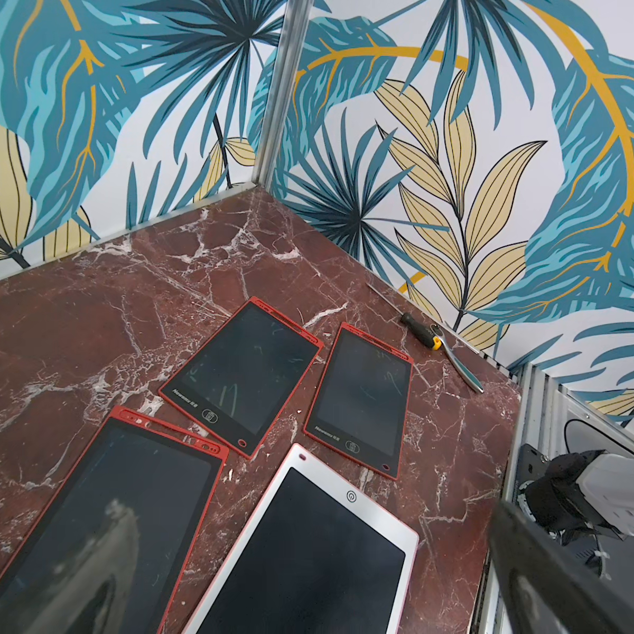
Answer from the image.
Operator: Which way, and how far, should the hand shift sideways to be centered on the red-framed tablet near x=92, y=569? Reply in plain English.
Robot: Relative to the jaws, the side-to-side position of the red-framed tablet near x=92, y=569 is 1.9 inches left.
